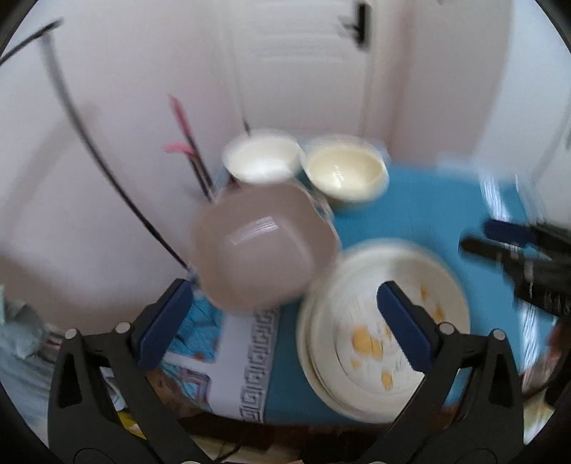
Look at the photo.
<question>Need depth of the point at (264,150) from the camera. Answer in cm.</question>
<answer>37.4 cm</answer>
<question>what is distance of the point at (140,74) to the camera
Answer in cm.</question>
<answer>46.2 cm</answer>
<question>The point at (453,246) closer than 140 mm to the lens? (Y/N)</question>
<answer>N</answer>
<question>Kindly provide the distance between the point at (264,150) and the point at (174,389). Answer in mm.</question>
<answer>408 mm</answer>
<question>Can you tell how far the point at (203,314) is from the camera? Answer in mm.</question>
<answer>269 mm</answer>
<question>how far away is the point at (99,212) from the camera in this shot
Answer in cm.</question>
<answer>45.4 cm</answer>
